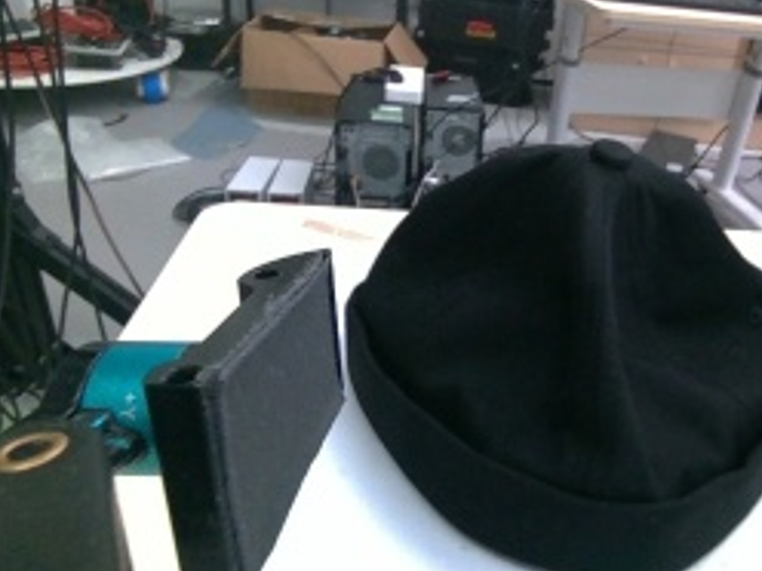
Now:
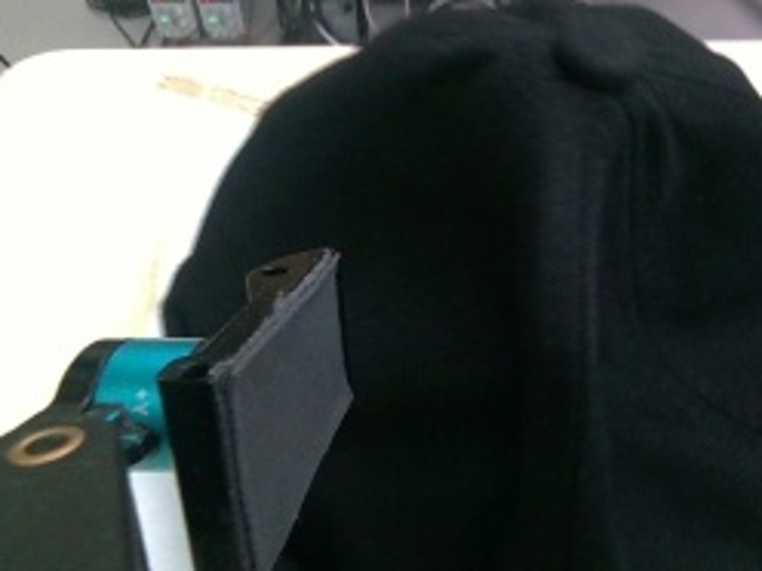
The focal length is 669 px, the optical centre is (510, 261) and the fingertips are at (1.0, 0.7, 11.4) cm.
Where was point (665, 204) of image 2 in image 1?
[647, 238]
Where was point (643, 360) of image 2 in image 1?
[639, 338]
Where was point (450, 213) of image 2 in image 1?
[532, 236]
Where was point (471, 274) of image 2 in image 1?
[543, 269]
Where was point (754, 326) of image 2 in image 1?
[708, 337]
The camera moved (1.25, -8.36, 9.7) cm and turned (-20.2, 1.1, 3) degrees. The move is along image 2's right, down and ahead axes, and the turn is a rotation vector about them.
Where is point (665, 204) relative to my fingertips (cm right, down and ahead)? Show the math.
In image 1: (647, 238)
Lens distortion: small
Corrected for the turn = (647, 238) rotated by (20.2, -1.1, -3) degrees = (636, -19)
Disparity in y = -19 - 204 = -223 px
Pixels from centre = -19 - 261 = -280 px
Depth = (focal length * move down - pixels from centre * move ahead) / disparity = (669 * (-8.36) - (-280) * 9.7) / (-223) = (-5592.84 - (-2716)) / (-223) = -2876.84 / (-223) = 12.9 cm
Right of the camera = (x - centre x) * depth / focal length = (665 - 510) * 12.9 / 669 = 3.0 cm
Down from the camera = (y - centre y) * depth / focal length = (204 - 261) * 12.9 / 669 = -1.1 cm
Offset = (right, down, depth) - fingertips = (3.0, -1.1, 12.9) - (1.0, 0.7, 11.4) = (2.0, -1.8, 1.5) cm
Would the fingertips close on that exact spot? no
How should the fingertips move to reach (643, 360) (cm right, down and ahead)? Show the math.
In image 1: (639, 338)
Lens distortion: small
Corrected for the turn = (639, 338) rotated by (20.2, -1.1, -3) degrees = (626, 92)
Disparity in y = 92 - 360 = -268 px
Pixels from centre = 92 - 261 = -169 px
Depth = (focal length * move down - pixels from centre * move ahead) / disparity = (669 * (-8.36) - (-169) * 9.7) / (-268) = (-5592.84 - (-1639.3)) / (-268) = -3953.54 / (-268) = 14.8 cm
Right of the camera = (x - centre x) * depth / focal length = (643 - 510) * 14.8 / 669 = 2.9 cm
Down from the camera = (y - centre y) * depth / focal length = (360 - 261) * 14.8 / 669 = 2.2 cm
Offset = (right, down, depth) - fingertips = (2.9, 2.2, 14.8) - (1.0, 0.7, 11.4) = (1.9, 1.5, 3.4) cm
Would the fingertips close on that exact spot? no
